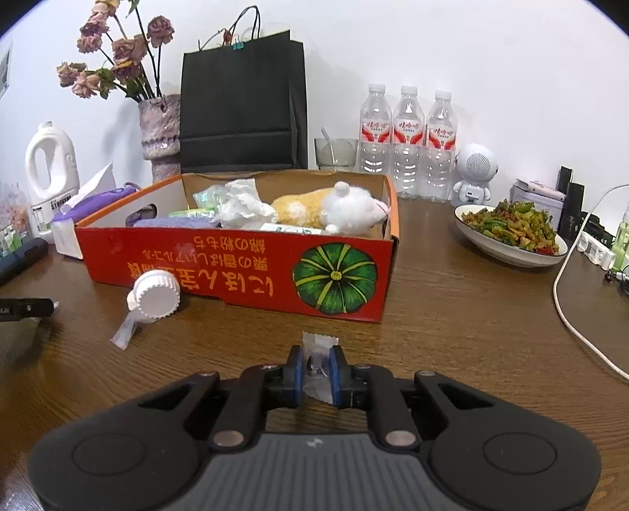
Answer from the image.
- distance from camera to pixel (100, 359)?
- 6.8 inches
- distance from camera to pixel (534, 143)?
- 18.2 inches
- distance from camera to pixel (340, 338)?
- 8.1 inches
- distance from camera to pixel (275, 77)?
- 18.2 inches
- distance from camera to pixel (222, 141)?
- 21.2 inches
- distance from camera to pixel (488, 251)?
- 12.5 inches
